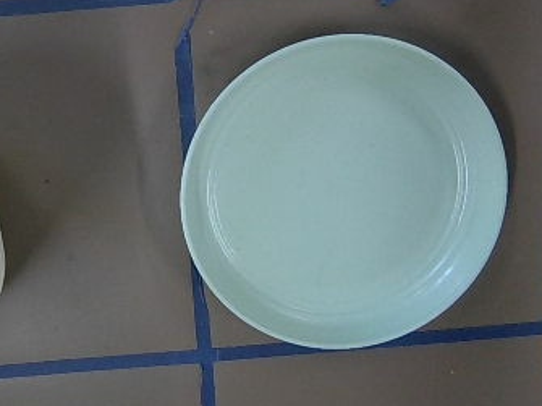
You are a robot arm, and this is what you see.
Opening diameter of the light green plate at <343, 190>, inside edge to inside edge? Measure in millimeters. 188 millimeters
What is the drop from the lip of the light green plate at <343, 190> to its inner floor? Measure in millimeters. 14 millimeters
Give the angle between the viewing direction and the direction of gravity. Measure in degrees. 18 degrees
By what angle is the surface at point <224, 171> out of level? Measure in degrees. 14 degrees
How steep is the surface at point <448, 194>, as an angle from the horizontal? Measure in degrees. 11 degrees
